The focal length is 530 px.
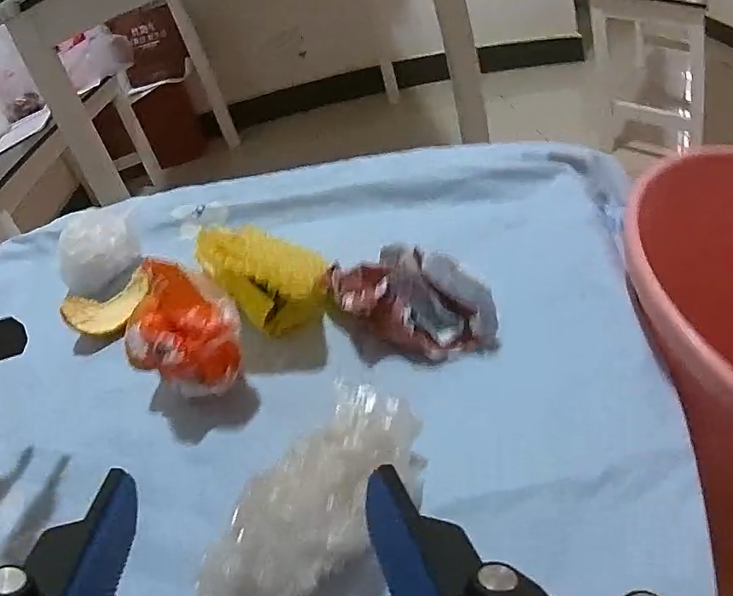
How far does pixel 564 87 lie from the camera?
65.03 inches

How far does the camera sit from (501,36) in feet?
5.863

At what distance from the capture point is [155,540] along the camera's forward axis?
186 mm

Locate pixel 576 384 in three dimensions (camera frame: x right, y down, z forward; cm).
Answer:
(8.8, 3.3, 20.3)

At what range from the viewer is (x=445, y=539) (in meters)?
0.088

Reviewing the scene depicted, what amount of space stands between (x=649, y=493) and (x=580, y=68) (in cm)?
202.4

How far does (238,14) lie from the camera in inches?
64.35

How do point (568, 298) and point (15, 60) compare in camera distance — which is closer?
point (568, 298)

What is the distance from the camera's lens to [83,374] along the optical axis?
11.08 inches

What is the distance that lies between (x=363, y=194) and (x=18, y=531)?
0.289 meters

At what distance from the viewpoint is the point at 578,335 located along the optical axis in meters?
0.222

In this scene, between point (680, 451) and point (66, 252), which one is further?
point (66, 252)

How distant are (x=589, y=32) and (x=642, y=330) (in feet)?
7.588

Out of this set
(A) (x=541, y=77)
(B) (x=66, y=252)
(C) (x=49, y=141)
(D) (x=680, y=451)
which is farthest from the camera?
(A) (x=541, y=77)

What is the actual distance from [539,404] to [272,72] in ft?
6.063

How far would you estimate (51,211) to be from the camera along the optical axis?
145.2 centimetres

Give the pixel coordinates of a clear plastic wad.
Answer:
(317, 510)

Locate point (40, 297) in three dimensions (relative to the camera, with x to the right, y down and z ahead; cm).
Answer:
(-25.7, -0.5, 36.0)
